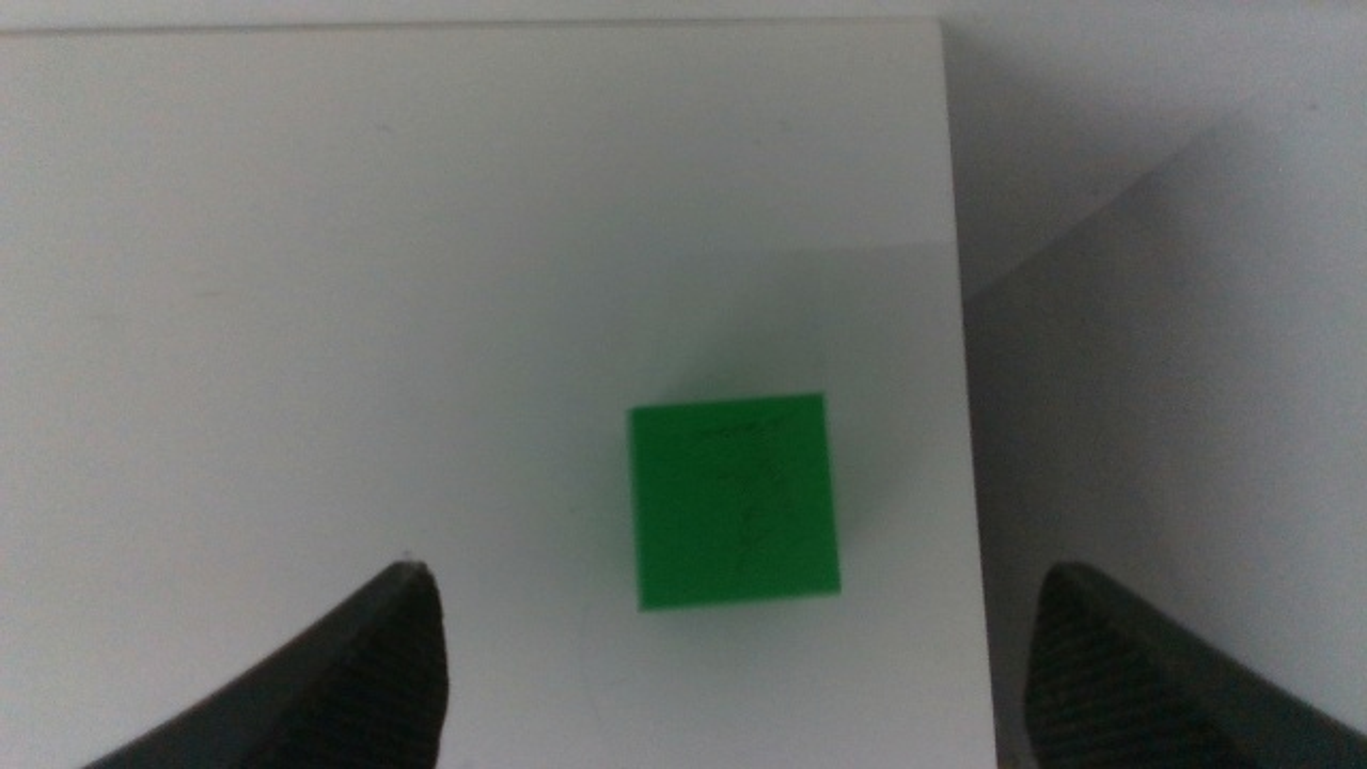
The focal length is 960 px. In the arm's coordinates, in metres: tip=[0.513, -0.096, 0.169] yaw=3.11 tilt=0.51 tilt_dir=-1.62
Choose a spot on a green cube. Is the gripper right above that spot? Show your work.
Green cube: at (731, 503)
Spot straight below the gripper: (706, 589)
Error right in the picture ≈ 0.005 m
Error up in the picture ≈ 0.020 m
Picture right, in the arm's axes = (cos(yaw), sin(yaw)) = (cos(3.11), sin(3.11)) = (-1.000, 0.032)
Picture up, in the arm's axes = (-sin(yaw), cos(yaw)) = (-0.032, -1.000)
Move = error right × picture right + error up × picture up = 0.005 × (-1.000, 0.032) + 0.020 × (-0.032, -1.000) = (-0.006, -0.020) m
Goal = tip + move = (0.513, -0.096) + (-0.006, -0.020) = (0.507, -0.116) m
Distance to move = √((-0.006)² + (-0.020)²) = 0.021 m
Lined up (within 0.02 m)? 0.021 ≥ 0.02, so no
